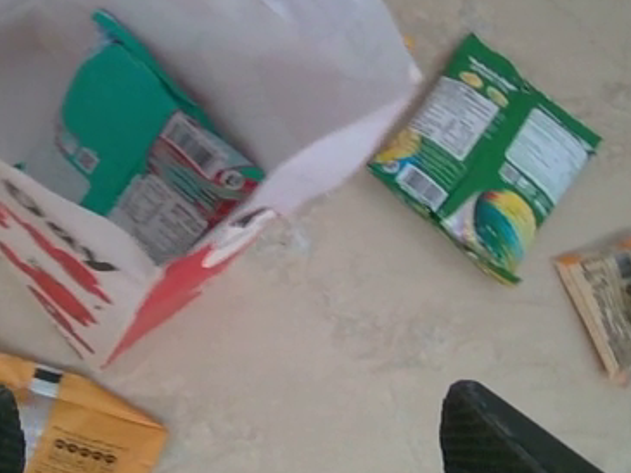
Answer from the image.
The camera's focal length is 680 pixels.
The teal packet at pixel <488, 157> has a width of 0.120 m.
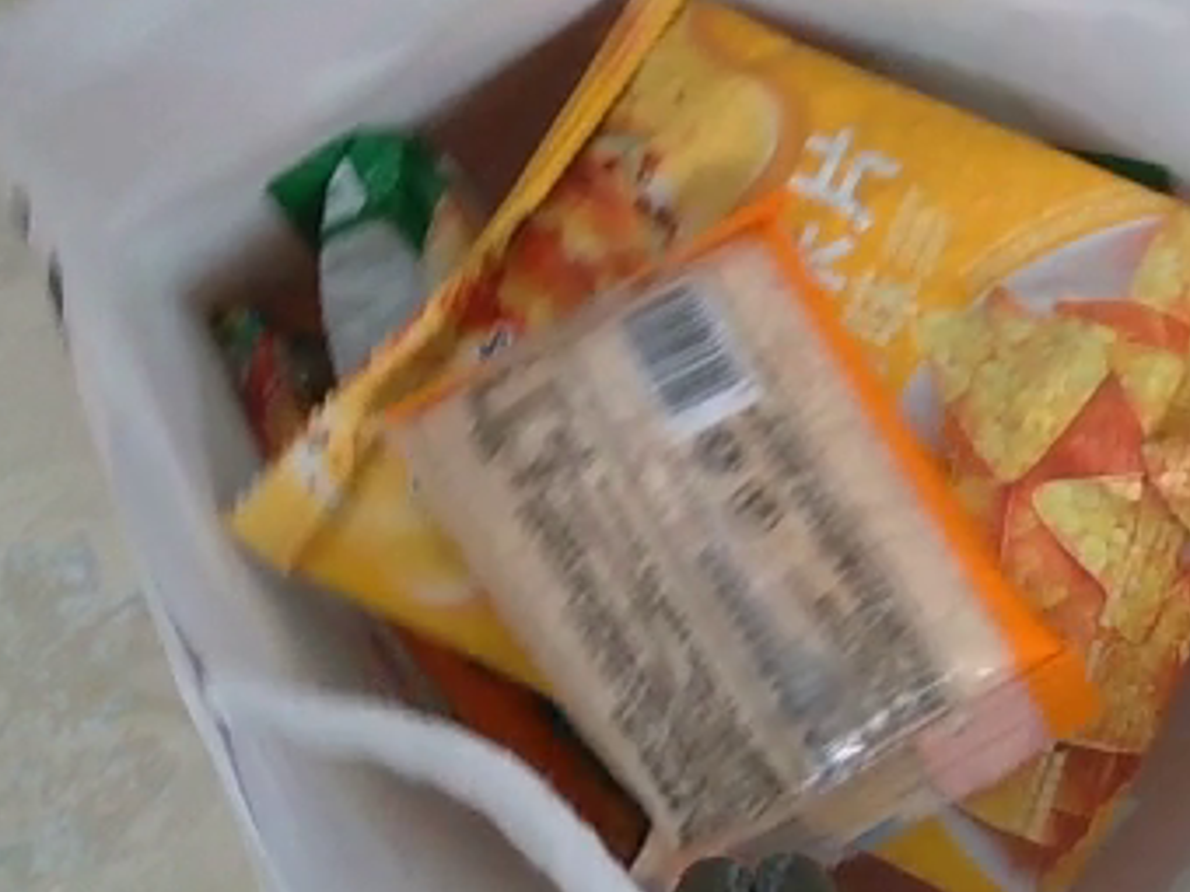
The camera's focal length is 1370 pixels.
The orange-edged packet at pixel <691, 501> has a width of 0.069 m.
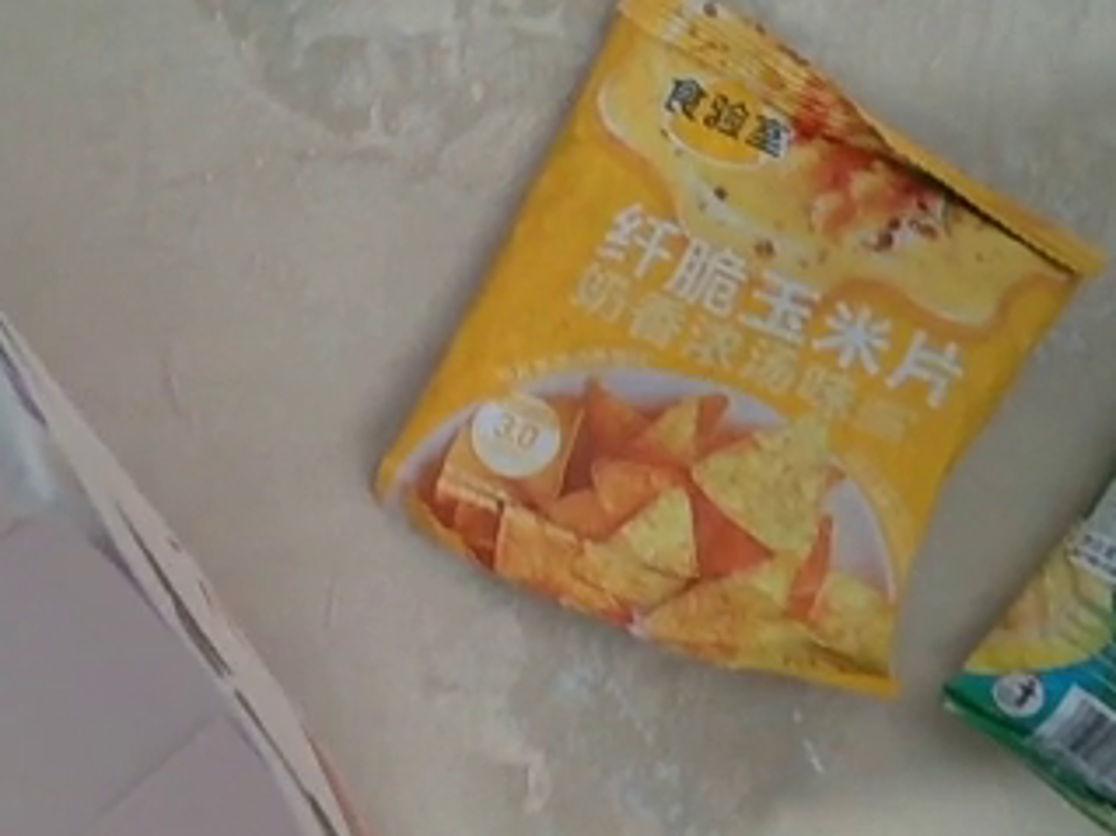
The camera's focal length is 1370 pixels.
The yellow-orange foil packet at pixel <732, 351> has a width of 0.116 m.
